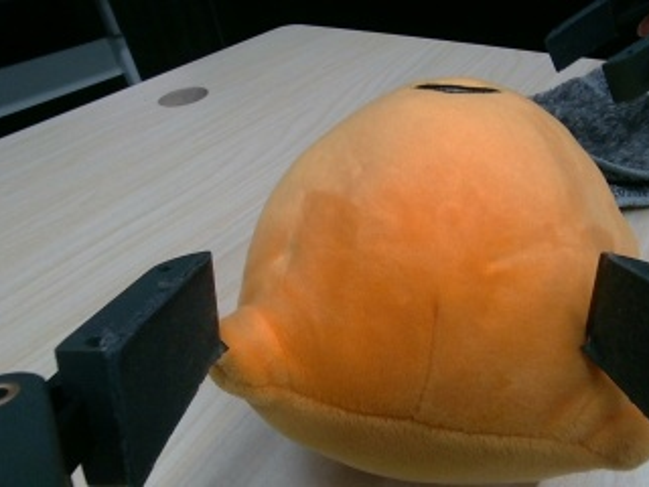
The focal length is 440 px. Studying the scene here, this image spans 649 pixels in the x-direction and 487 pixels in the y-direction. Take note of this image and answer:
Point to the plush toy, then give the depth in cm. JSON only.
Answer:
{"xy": [435, 274], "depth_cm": 8.3}

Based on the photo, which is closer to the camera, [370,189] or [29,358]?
[370,189]

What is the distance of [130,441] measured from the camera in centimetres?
6.5

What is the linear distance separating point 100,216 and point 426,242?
279 millimetres

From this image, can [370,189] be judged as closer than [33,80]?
Yes

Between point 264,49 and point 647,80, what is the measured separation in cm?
44.6

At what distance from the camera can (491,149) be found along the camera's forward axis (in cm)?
8.7

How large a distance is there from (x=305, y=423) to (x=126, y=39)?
6.896 feet

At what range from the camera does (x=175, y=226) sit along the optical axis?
285 mm

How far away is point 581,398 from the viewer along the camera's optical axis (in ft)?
0.28

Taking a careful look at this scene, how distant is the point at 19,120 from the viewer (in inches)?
73.62

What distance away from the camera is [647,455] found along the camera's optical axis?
8.4 centimetres

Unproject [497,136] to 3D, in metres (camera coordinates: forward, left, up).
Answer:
(0.089, -0.036, 0.022)

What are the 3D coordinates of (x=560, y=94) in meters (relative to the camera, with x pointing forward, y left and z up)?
(0.298, -0.168, 0.106)

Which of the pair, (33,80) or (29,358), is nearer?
(29,358)

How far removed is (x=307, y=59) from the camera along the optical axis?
50.0 cm

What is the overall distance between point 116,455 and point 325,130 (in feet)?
1.06

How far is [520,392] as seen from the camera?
8.3 centimetres
